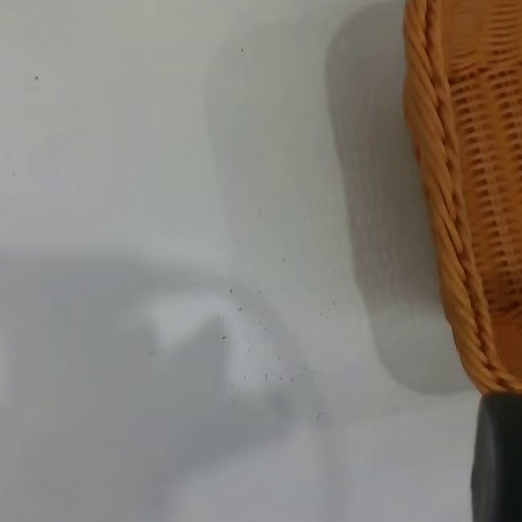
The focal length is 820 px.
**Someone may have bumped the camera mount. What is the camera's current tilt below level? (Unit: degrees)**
78 degrees

